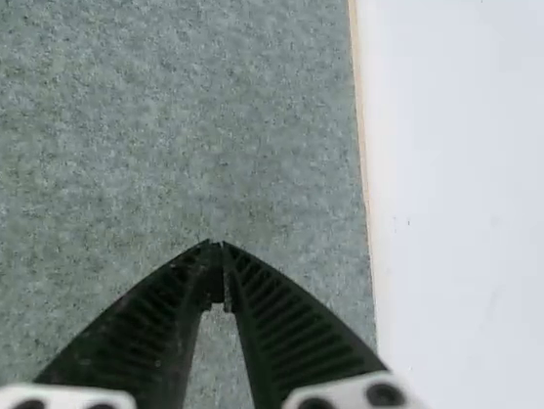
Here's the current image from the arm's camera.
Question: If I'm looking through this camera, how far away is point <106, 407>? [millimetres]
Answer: Close to 73 mm.

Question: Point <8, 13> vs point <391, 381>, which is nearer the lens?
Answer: That's point <391, 381>.

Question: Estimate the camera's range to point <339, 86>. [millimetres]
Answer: Roughly 416 mm.

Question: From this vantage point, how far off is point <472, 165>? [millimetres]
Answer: 363 mm.

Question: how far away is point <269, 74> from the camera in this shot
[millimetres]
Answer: Looks like 373 mm.

